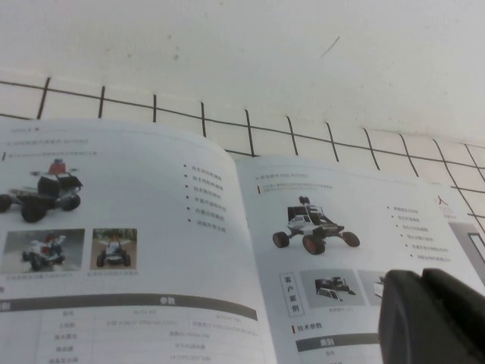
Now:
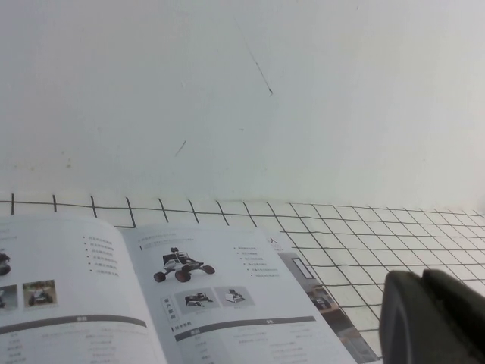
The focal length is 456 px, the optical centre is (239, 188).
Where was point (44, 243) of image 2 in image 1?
[131, 169]
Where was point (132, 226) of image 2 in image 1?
[250, 153]
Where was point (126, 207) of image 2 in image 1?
[245, 124]
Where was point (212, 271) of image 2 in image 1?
[356, 243]
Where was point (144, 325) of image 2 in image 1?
[254, 317]
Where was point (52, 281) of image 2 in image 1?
[134, 231]
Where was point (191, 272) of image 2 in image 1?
[326, 240]
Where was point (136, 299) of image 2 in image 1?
[247, 272]
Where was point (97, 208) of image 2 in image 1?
[207, 122]
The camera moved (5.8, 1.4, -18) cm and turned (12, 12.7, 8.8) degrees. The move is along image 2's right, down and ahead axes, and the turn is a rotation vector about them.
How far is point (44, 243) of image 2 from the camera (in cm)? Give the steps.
Same point in image 1: (131, 169)
Lens distortion: small
Corrected for the turn = (131, 169) rotated by (-12, -12.7, -8.8) degrees = (19, 295)
Disparity in y = 295 − 243 = 52 px
Pixels from centre = 295 − 188 = 107 px
Depth = (focal length × move down − pixels from centre × move ahead) ÷ disparity = (456 × 1.4 − 107 × (-18)) ÷ 52 = (638.4 − (-1926)) ÷ 52 = 2564.4 ÷ 52 = 49.3 cm
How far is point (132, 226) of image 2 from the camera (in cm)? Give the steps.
Same point in image 1: (250, 153)
Lens distortion: small
Corrected for the turn = (250, 153) rotated by (-12, -12.7, -8.8) degrees = (149, 256)
Disparity in y = 256 − 226 = 30 px
Pixels from centre = 256 − 188 = 68 px
Depth = (focal length × move down − pixels from centre × move ahead) ÷ disparity = (456 × 1.4 − 68 × (-18)) ÷ 30 = (638.4 − (-1224)) ÷ 30 = 1862.4 ÷ 30 = 62.1 cm
